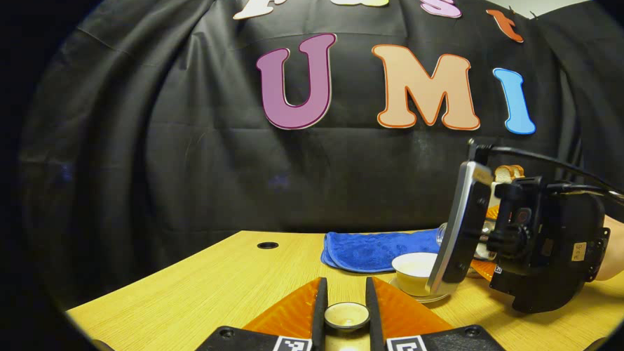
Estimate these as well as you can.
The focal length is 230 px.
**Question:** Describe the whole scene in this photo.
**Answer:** A gripper with orange and black fingers points across a light wooden table with a folded blue cloth and a pale cup on a saucer. On the right, a hand-held device with a black body and cables is partly in view. Behind the table hangs a black curtain decorated with large colorful letters.

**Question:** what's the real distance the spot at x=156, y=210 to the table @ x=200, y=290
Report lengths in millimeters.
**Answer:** 401 mm

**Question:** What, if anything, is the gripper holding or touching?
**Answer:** A small round pale cup or dish sits between the gripper's fingers, but it isn't clear whether they are touching it.

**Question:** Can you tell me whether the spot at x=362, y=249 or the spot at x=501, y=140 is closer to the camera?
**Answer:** the spot at x=362, y=249

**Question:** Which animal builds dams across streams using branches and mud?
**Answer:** The beaver

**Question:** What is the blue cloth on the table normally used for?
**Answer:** It looks like a small towel, which is normally used for wiping or drying things.

